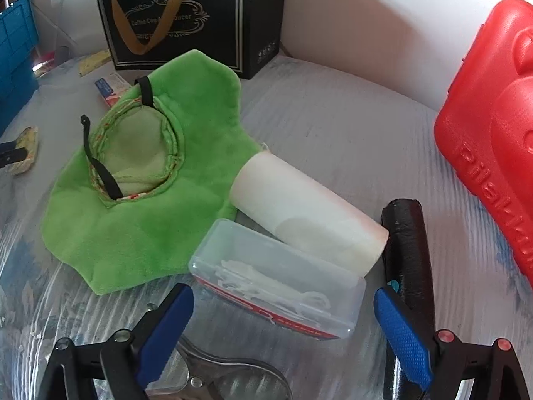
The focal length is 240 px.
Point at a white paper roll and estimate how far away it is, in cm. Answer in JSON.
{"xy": [305, 218], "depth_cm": 13.9}
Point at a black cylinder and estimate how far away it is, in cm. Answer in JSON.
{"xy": [407, 276], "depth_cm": 14.1}
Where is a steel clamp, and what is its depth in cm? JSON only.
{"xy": [228, 388], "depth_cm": 12.2}
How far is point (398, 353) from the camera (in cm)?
7.9
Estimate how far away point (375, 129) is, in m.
0.240
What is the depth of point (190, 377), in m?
0.108
